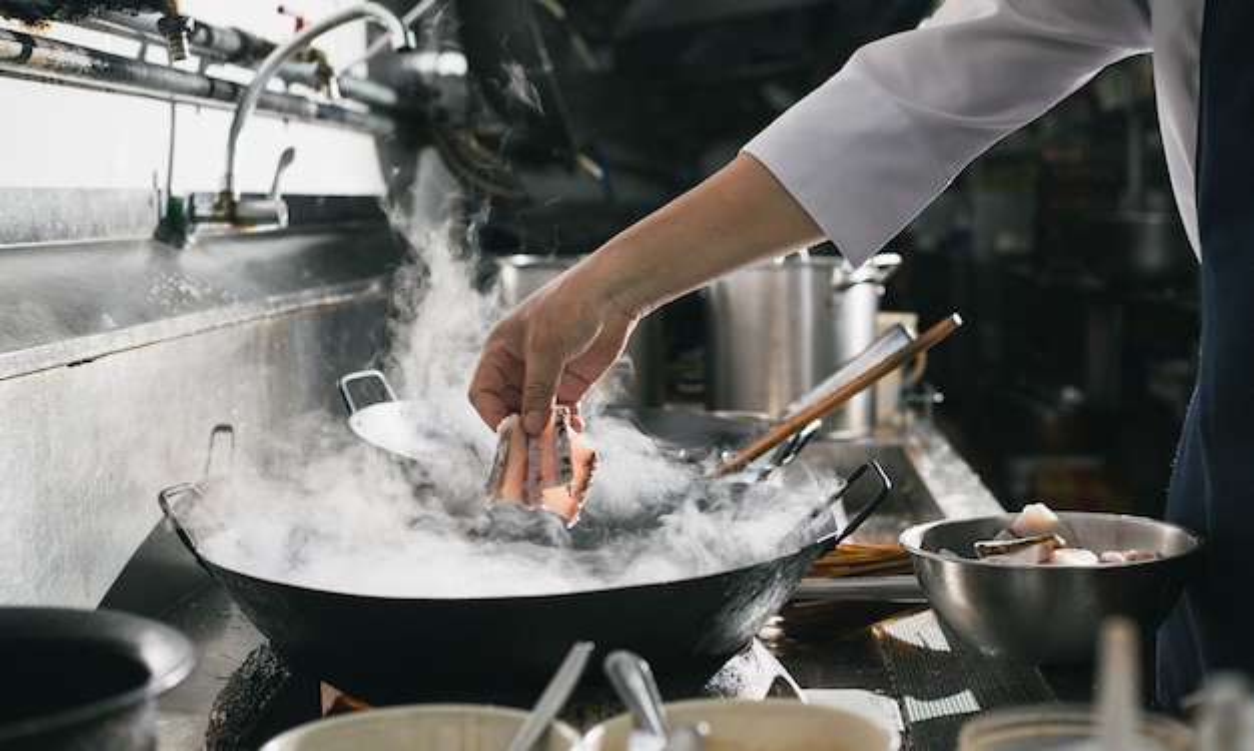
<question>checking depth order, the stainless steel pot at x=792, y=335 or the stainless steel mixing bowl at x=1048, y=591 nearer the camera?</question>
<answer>The stainless steel mixing bowl is closer.</answer>
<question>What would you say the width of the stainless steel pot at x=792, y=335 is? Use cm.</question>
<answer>Somewhere near 30.0 centimetres.</answer>
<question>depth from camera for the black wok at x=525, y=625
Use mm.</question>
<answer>It's roughly 1372 millimetres from the lens.</answer>
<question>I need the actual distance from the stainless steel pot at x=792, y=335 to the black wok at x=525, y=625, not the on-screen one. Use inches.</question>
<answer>It comes to 55.0 inches.</answer>
